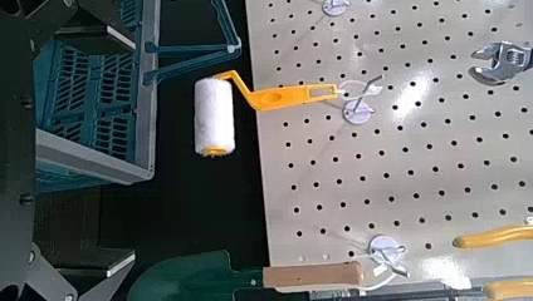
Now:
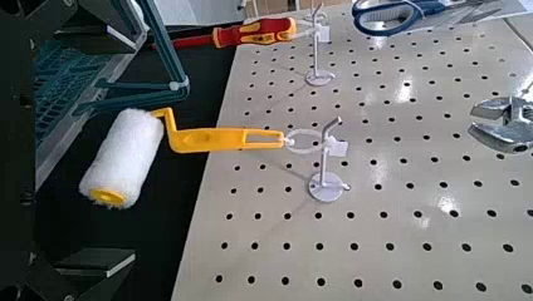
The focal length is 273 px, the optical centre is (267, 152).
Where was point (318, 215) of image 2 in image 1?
[354, 134]
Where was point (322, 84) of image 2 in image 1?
[339, 14]
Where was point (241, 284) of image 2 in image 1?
[310, 188]
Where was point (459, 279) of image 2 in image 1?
[448, 163]
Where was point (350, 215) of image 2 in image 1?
[376, 131]
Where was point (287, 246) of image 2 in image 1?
[336, 159]
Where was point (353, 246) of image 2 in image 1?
[381, 152]
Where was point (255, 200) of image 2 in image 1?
[305, 129]
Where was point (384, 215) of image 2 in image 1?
[400, 128]
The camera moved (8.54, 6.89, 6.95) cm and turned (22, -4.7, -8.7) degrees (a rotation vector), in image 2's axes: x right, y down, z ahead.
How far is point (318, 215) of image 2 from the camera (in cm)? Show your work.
Same point in image 1: (354, 134)
Lens distortion: small
With the camera's turn undone = (354, 134) rotated by (-22, 4.7, 8.7) degrees = (379, 260)
Shift in x = 379 - 318 = 61 px
Pixels from centre = 379 - 267 = 112 px
Depth = (focal length * move right - pixels from centre * move ahead) / shift = (273 * 8.54 - 112 * 6.95) / 61 = (2331.42 - 778.4) / 61 = 1553.02 / 61 = 25.5 cm
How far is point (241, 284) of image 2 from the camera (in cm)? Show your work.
Same point in image 1: (310, 188)
Lens distortion: small
With the camera's turn undone = (310, 188) rotated by (-22, 4.7, 8.7) degrees = (326, 317)
Shift in x = 326 - 241 = 85 px
Pixels from centre = 326 - 267 = 59 px
Depth = (focal length * move right - pixels from centre * move ahead) / shift = (273 * 8.54 - 59 * 6.95) / 85 = (2331.42 - 410.05) / 85 = 1921.37 / 85 = 22.6 cm
